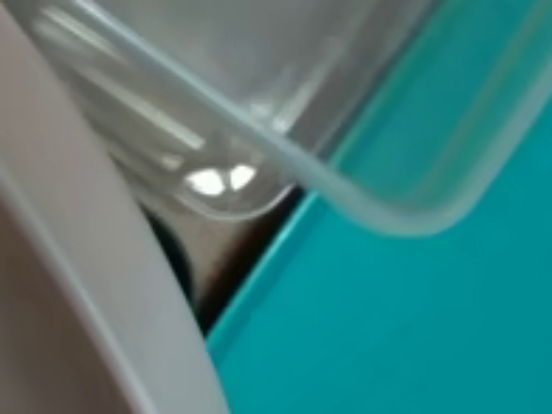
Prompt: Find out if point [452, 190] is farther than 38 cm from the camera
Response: No

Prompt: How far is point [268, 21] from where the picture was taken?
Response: 28.6 cm

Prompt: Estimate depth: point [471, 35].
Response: 31.2 cm

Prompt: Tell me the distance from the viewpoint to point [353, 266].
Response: 30.5 cm

